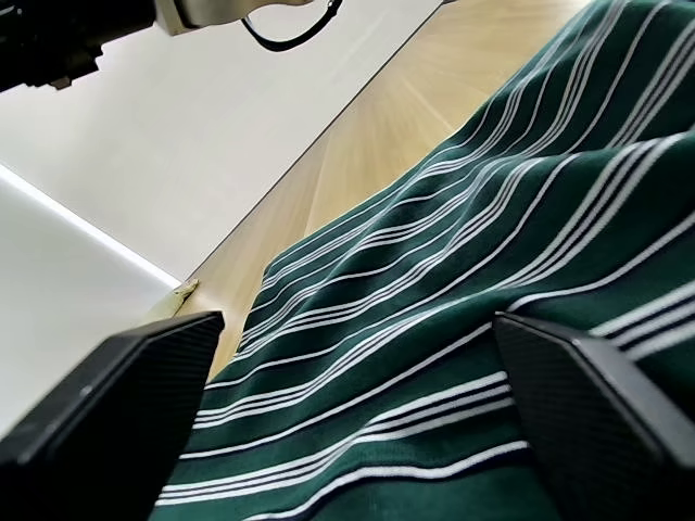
farther from camera: the spot at 646,301 than the spot at 482,226?
no

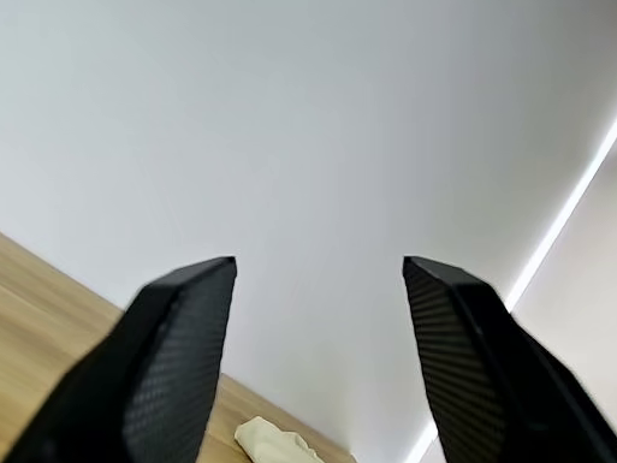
farther from camera: the spot at 165,143 than the spot at 611,183?
no

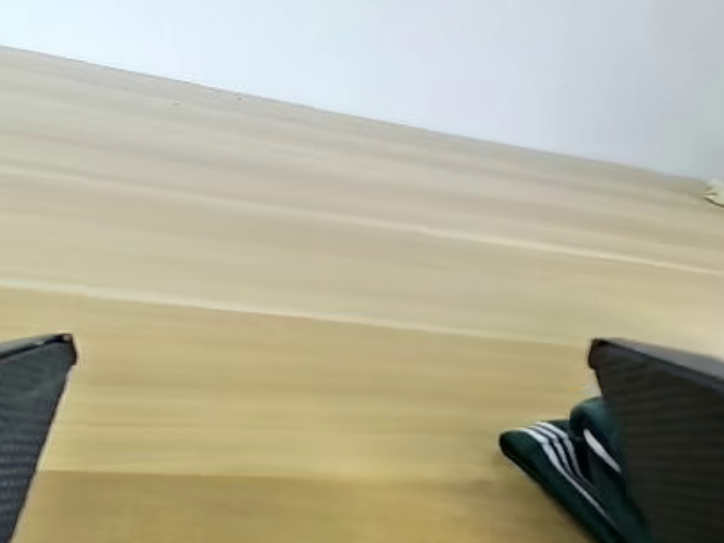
farther from camera: the spot at 313,114 than the spot at 61,361?
yes

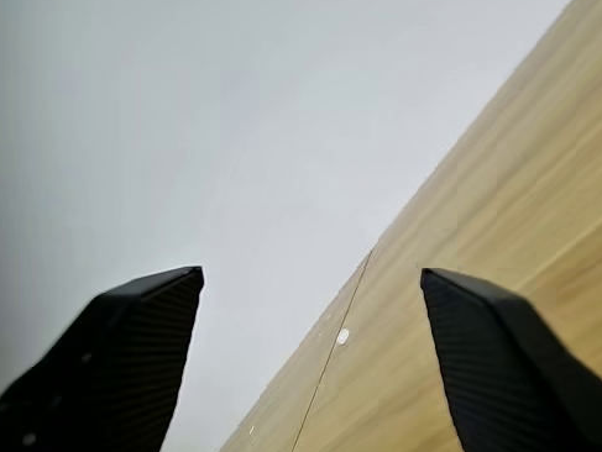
farther from camera: the spot at 372,121 than the spot at 166,187?
no

